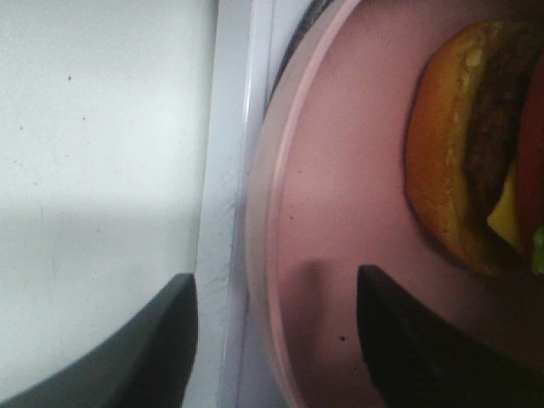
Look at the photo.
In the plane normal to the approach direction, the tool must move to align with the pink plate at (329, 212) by 2 centimeters to the right and 1 centimeter up.
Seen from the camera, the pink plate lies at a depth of 16 centimeters.
